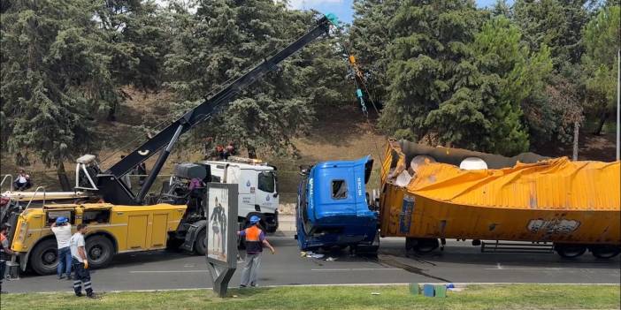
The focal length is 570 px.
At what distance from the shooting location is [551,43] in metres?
37.6

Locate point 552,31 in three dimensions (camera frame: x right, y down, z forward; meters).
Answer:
(15.25, -7.81, 36.09)

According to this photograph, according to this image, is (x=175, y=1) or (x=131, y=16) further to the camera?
(x=131, y=16)

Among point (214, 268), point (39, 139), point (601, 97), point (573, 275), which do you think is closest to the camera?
point (601, 97)

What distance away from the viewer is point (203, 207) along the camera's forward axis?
1698 cm

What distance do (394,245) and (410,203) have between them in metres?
4.77

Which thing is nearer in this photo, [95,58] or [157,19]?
[95,58]

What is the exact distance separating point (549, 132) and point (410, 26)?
33.5 feet

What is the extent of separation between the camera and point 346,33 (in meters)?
44.1

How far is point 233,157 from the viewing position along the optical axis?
1912 centimetres

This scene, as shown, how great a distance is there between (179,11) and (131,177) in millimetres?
13267

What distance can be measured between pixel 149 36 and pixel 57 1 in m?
15.9

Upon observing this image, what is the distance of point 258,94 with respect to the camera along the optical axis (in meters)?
27.1

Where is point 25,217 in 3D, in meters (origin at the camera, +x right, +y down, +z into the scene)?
(-6.64, 1.46, 13.33)

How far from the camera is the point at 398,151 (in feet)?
51.3

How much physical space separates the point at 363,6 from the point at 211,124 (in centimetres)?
2333

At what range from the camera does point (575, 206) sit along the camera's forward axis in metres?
12.1

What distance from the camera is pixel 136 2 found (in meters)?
38.6

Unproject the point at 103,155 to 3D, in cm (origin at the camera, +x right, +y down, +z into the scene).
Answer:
(-1046, 4, 2900)

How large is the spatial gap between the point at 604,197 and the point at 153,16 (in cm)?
3606

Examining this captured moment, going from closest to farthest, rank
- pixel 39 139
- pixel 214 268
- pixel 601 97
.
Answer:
pixel 601 97 < pixel 214 268 < pixel 39 139

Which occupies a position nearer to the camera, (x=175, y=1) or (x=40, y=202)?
(x=40, y=202)

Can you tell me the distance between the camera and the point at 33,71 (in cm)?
2248
